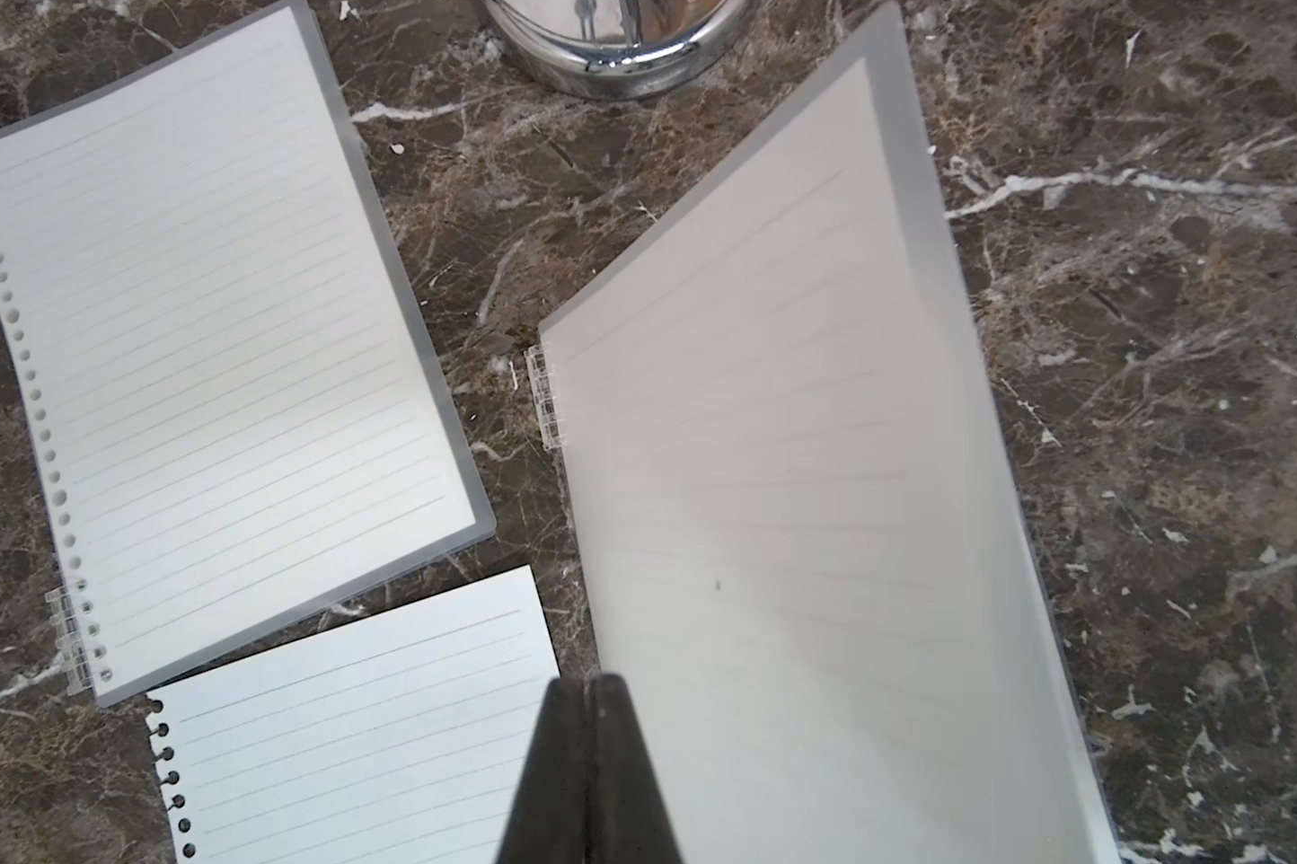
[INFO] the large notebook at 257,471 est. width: 18.6 centimetres
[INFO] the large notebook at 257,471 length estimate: 26.0 centimetres
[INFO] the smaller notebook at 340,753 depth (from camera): 25.5 centimetres
